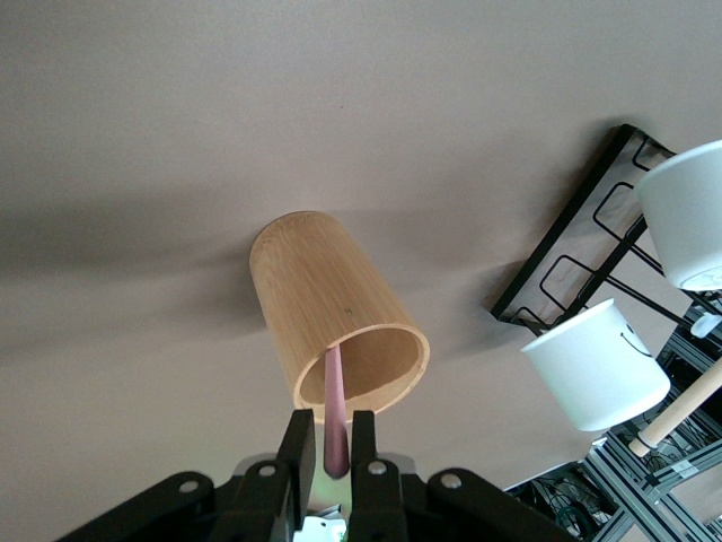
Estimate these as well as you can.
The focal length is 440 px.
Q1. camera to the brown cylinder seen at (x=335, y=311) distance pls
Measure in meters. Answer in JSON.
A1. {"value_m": 0.229}

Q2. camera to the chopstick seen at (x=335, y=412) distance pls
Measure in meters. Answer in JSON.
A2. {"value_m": 0.168}

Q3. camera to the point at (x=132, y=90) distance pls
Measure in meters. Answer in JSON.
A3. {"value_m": 0.228}

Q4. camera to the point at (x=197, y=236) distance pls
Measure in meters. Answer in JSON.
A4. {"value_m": 0.291}

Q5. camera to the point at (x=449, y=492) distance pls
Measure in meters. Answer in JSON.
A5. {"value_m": 0.105}

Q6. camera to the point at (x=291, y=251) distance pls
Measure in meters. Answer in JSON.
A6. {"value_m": 0.277}

